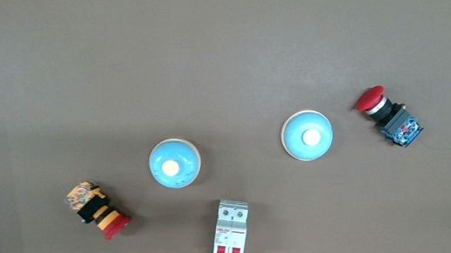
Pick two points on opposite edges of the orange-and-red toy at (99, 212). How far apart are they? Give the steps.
Real size ≈ 7.6 cm
Endpoints: (75, 188), (118, 231)
Size in the image = sqrt((118 - 75)^2 + (231 - 188)^2) = 61 px
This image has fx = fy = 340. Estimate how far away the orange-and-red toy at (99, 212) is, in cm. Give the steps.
Depth = focal length * real size / size in the image = 340 * 7.6 / 61 = 42.4 cm
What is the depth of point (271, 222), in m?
0.458
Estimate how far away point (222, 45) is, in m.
0.411
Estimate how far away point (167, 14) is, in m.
0.402
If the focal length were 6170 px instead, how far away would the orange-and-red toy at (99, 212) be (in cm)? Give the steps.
Depth = focal length * real size / size in the image = 6170 * 7.6 / 61 = 768.7 cm
